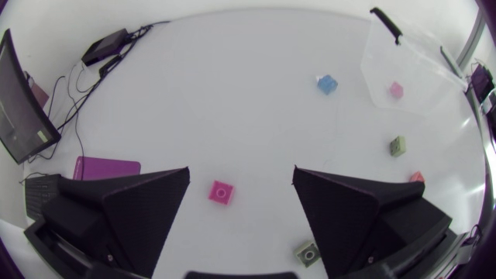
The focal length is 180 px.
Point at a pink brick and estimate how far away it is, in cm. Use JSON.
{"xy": [221, 192], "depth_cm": 24.4}
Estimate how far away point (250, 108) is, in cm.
33.4
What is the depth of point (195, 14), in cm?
56.6
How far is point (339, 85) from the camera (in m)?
0.342
